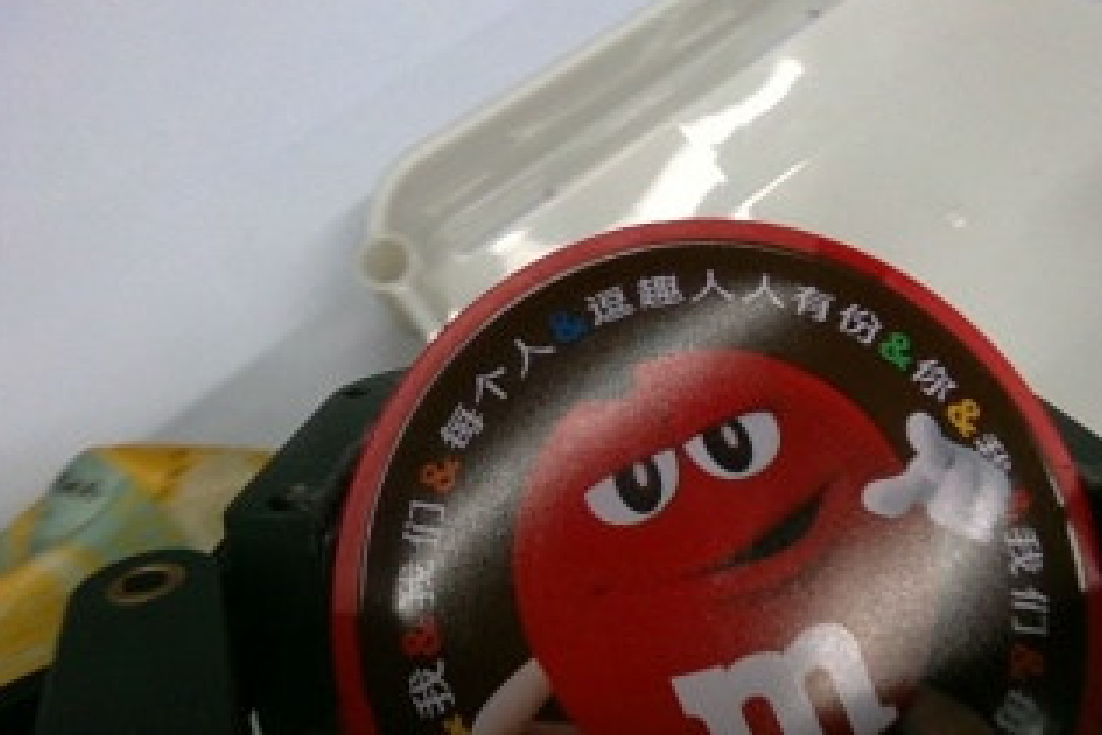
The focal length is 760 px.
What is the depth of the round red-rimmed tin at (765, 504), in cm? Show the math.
True span ≈ 6.7 cm
Endpoints: (348, 504), (1086, 504)
Apparent span = 1086 - 348 = 738 px
Distance from the camera = focal length * true span / apparent span = 760 * 6.7 / 738 = 6.9 cm
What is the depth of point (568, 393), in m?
0.07
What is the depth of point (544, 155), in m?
0.24
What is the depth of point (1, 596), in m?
0.12
